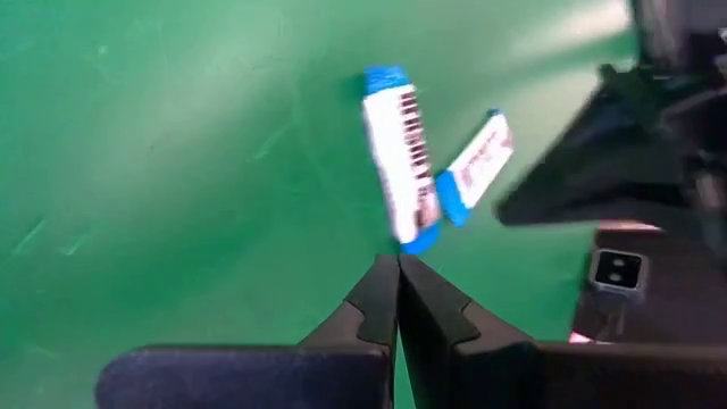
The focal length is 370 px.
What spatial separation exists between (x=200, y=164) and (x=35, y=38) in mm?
47

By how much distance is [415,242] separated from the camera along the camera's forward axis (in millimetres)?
180

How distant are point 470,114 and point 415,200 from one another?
85 millimetres

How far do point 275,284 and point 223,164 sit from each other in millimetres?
47

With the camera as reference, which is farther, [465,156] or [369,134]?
[465,156]

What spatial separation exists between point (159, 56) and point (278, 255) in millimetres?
73

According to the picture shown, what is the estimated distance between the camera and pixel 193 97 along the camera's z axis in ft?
0.37

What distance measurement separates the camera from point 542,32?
0.30 meters

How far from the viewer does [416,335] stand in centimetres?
8.1

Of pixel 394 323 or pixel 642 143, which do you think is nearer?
pixel 394 323

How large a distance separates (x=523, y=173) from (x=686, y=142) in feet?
0.50

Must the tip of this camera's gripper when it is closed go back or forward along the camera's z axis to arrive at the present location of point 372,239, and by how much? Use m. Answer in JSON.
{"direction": "forward", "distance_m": 0.058}

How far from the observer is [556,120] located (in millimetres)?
321

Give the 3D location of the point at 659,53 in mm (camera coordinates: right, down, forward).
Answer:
(102, -54, 127)

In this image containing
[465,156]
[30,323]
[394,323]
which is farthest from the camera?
[465,156]

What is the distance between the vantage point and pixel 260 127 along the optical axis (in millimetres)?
129

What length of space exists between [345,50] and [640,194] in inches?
5.28

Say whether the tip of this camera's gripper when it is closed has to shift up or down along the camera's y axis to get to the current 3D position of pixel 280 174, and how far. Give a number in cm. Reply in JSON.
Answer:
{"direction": "up", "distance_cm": 3.1}

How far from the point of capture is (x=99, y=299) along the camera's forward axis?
0.10m

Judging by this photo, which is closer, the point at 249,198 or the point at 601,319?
the point at 249,198

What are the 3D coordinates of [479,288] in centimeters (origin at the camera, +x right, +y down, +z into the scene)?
(7.3, 5.1, 23.6)

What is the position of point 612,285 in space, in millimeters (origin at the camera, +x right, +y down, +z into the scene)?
(244, 77, 361)

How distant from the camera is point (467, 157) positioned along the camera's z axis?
219 mm

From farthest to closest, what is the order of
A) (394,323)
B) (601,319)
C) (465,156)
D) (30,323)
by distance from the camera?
(601,319)
(465,156)
(30,323)
(394,323)

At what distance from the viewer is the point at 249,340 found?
12.8 centimetres

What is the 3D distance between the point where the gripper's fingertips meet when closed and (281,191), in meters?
0.06

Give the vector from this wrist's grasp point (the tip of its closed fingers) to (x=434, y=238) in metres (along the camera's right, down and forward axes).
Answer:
(0.026, -0.003, 0.084)
